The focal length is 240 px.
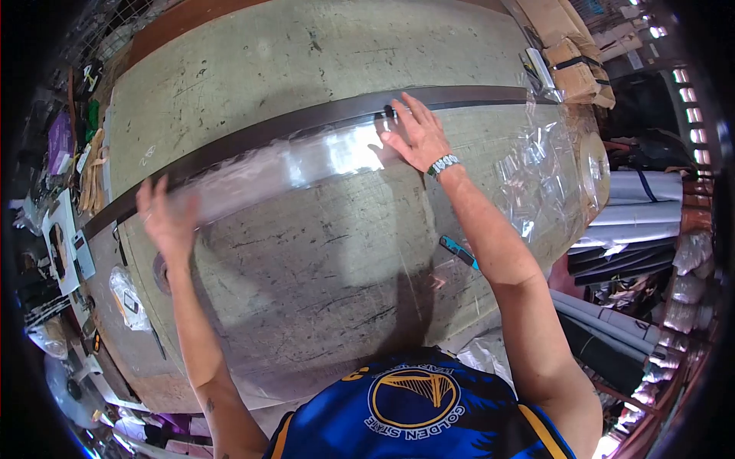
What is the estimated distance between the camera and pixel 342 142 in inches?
17.22

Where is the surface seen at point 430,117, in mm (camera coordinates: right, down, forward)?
(111, -207, 403)

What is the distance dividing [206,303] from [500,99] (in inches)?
35.85

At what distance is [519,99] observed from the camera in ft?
1.846

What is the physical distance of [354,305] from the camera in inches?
18.67

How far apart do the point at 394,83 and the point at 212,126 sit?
15.90 inches

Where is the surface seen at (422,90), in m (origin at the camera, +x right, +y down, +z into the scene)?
(0.118, -0.322, 0.480)

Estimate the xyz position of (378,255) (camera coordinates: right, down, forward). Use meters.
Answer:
(0.014, 0.060, 0.482)

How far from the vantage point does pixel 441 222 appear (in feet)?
1.692

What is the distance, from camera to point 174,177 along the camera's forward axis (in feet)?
1.150

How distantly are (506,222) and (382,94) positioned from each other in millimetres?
366

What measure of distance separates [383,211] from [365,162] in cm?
10.6

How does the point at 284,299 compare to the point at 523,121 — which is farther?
the point at 523,121

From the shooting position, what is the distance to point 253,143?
394 mm

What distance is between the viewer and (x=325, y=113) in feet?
1.407

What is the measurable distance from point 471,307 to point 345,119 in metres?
0.548

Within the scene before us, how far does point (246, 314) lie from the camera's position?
41.0cm

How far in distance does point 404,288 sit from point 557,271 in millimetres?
2368

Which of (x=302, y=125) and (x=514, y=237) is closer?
(x=514, y=237)

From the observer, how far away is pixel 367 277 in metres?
0.479

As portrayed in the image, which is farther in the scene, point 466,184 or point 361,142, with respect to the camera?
point 361,142

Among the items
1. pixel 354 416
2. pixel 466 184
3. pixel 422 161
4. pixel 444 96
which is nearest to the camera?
pixel 354 416

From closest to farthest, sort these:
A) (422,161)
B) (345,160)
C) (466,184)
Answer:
(466,184) < (422,161) < (345,160)
